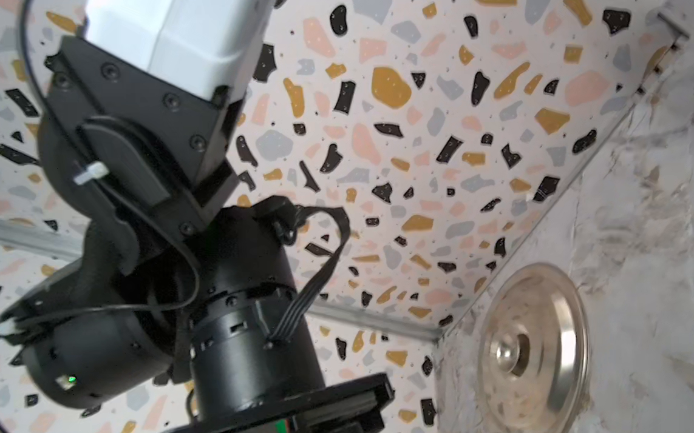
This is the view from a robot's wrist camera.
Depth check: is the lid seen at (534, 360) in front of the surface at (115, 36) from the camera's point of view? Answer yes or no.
No.
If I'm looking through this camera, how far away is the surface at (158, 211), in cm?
19.9 cm.
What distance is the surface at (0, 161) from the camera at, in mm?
801 mm.
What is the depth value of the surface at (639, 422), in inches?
14.0 in.
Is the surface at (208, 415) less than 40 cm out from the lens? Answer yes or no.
Yes.
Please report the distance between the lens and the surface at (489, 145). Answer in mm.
638 mm.
